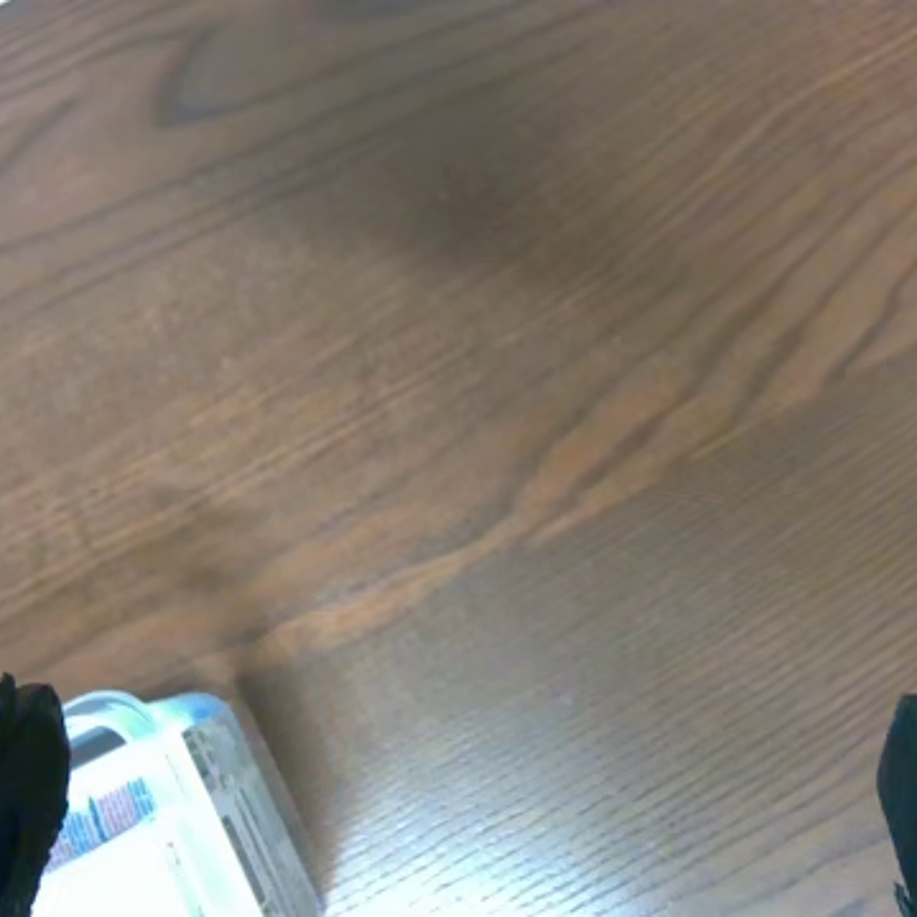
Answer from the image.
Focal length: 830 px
To line the gripper up with the container at [215, 790], it should move 8.9 cm left and 15.1 cm down.
The approach depth from the fingertips to the container at [215, 790] is about 13.7 cm.
